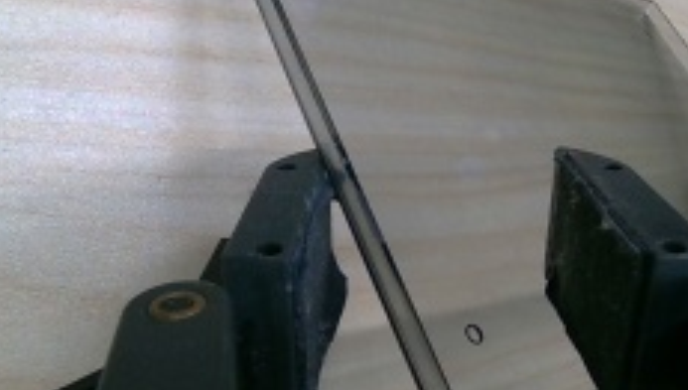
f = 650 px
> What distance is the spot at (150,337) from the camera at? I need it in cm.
About 6.6 centimetres from the camera.
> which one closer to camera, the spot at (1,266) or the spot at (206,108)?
The spot at (1,266).
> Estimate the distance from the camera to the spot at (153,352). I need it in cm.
Somewhere near 6.4 centimetres.
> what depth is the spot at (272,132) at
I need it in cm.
12.4 centimetres.
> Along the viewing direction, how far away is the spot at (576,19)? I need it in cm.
Maybe 20.6 centimetres.
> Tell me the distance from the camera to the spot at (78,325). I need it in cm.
I'd say 9.7 centimetres.
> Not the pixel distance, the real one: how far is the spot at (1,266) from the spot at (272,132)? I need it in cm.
That's roughly 5.1 centimetres.
